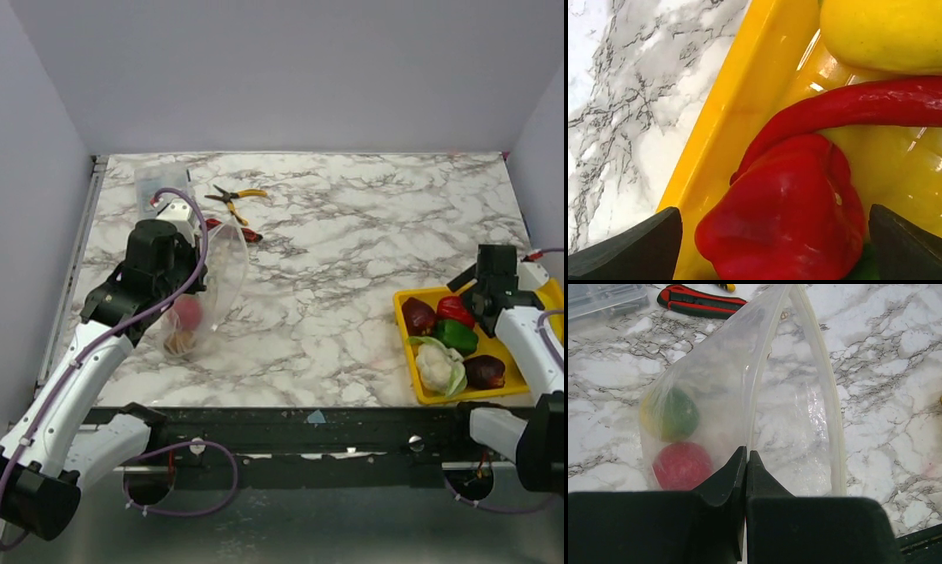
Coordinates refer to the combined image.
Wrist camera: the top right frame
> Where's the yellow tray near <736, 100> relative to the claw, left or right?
left
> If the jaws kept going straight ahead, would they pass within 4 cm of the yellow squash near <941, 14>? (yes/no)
no
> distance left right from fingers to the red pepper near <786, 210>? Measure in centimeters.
right: 0.5 cm
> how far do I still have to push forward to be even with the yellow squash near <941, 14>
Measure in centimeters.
4.3 cm
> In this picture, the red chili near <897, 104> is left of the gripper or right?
right
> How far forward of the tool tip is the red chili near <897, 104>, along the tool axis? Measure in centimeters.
4.6 cm
